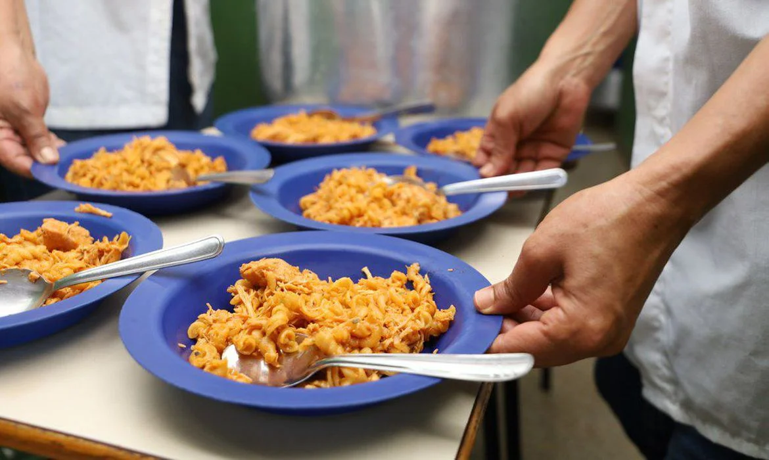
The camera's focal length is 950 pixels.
<question>From the image, estimate how long the metal spoon at column 380, row 361 really is.
[A] 16cm [B] 27cm</question>
<answer>[A] 16cm</answer>
